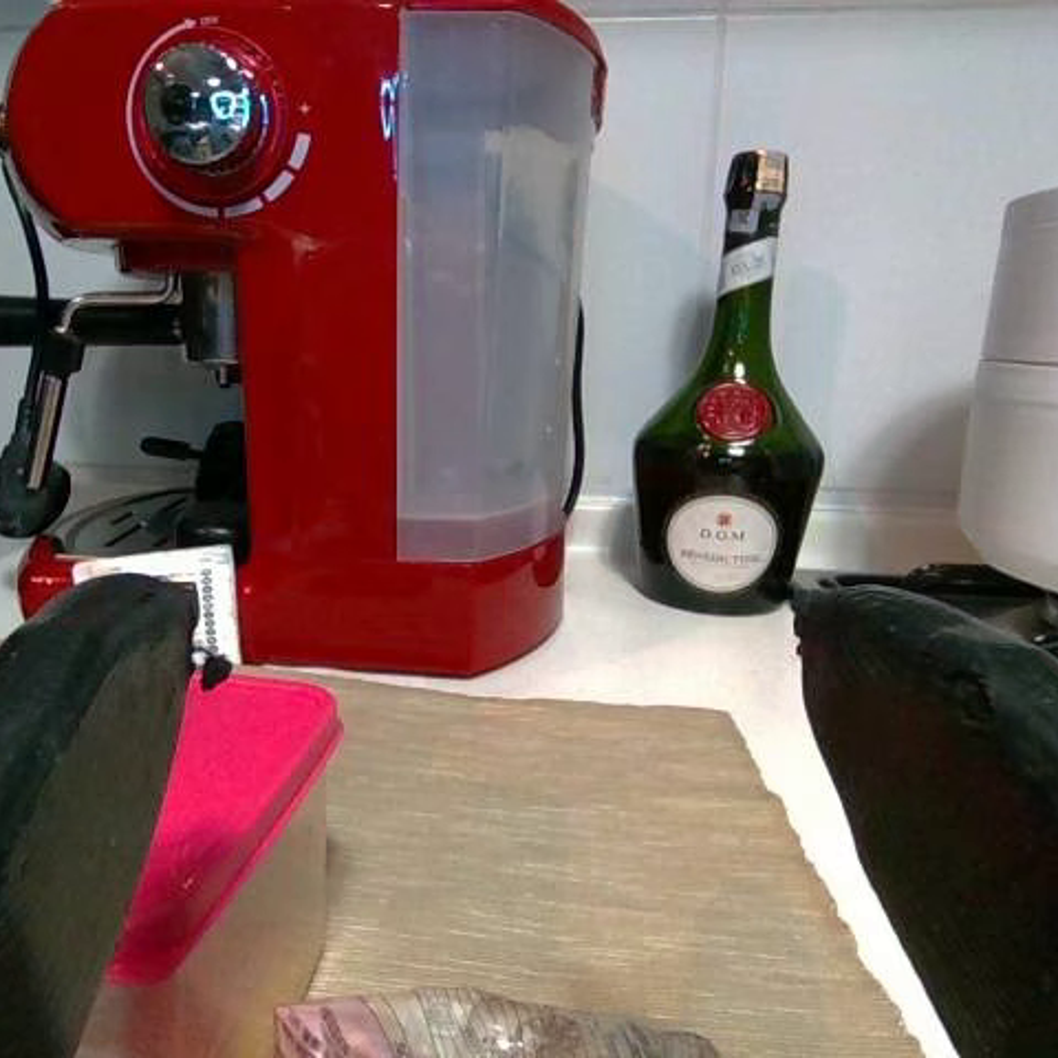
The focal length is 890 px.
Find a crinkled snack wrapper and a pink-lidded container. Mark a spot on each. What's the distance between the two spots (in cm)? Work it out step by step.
Crinkled snack wrapper: pixel (428, 1023), depth: about 15.2 cm
Pink-lidded container: pixel (223, 931), depth: about 14.5 cm
Difference in the image plane: about 3.9 cm
Depth difference = 15.2 - 14.5 = 0.7 cm
Distance = sqrt(difference in the image plane^2 + depth difference^2) = sqrt(3.9^2 + 0.7^2) = 4.0 cm
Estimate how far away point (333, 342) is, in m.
0.358
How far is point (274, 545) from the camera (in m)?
0.379
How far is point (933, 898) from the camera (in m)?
0.076
